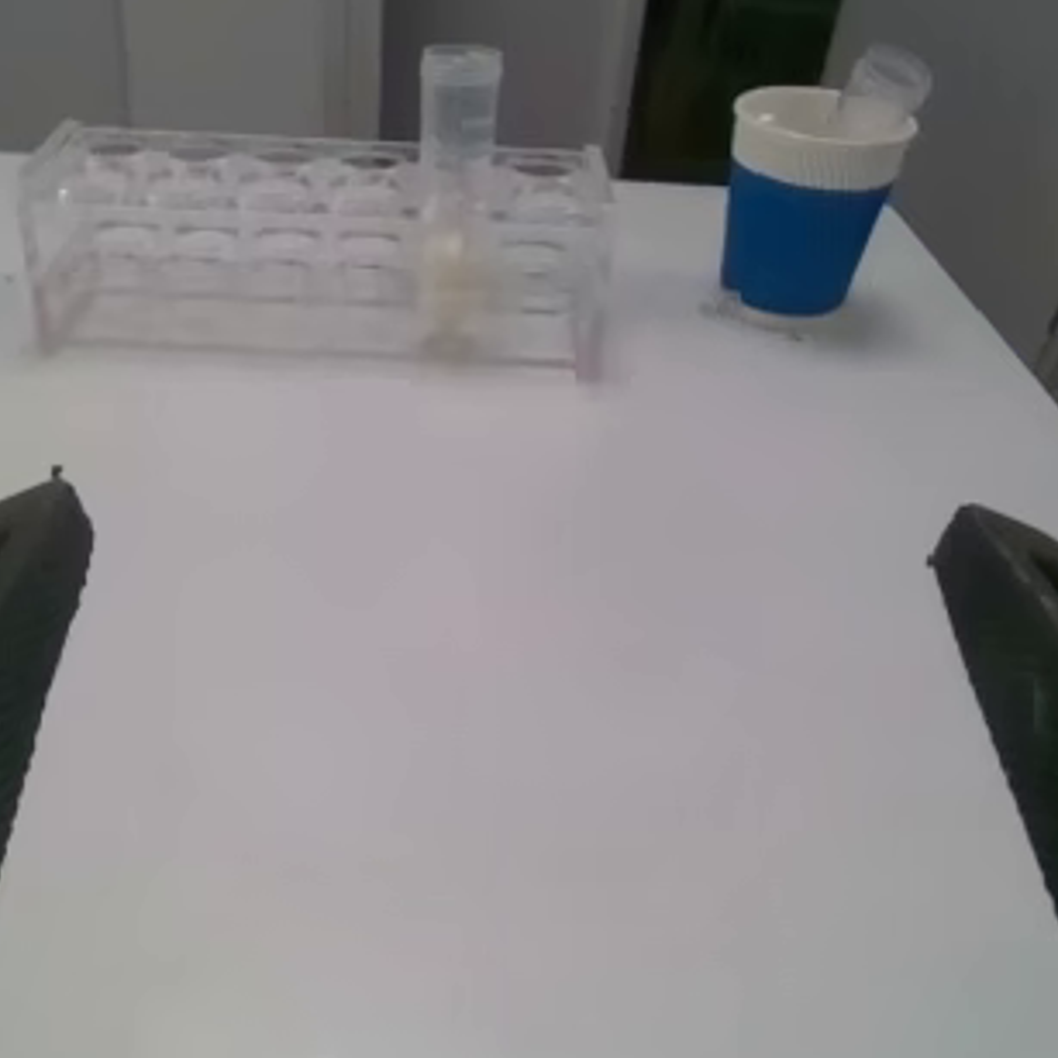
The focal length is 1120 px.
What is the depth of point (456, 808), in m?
0.291
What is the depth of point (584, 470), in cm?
41.7
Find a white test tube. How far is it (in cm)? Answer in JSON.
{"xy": [456, 184], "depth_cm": 44.4}
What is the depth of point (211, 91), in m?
1.199
